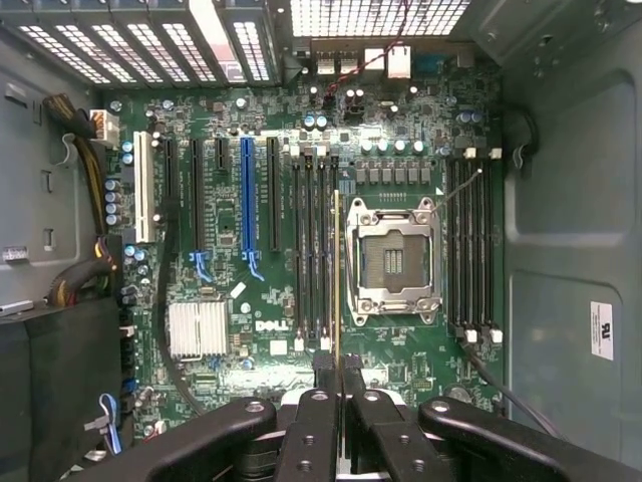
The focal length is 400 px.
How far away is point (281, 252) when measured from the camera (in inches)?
12.61

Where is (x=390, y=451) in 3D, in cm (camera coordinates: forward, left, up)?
(8.1, -1.5, -4.2)

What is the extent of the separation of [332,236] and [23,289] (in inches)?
8.21

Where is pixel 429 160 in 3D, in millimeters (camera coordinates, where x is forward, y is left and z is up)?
(320, -89, 70)

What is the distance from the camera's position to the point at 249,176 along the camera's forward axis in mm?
314

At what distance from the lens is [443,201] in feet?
0.974

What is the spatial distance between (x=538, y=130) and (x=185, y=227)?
27.6 centimetres

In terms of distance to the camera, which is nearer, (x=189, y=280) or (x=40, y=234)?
(x=40, y=234)

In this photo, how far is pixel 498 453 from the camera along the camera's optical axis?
8.7 centimetres

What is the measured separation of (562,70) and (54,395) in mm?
363

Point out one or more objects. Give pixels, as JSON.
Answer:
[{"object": "ram", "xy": [335, 286]}]

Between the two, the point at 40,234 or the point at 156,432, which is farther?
the point at 156,432

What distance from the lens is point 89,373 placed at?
0.837ft

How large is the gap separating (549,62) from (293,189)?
0.197 m

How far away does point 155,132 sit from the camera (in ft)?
1.014

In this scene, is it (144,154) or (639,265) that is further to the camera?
(144,154)

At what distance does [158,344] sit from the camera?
0.316 m

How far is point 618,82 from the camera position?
203mm
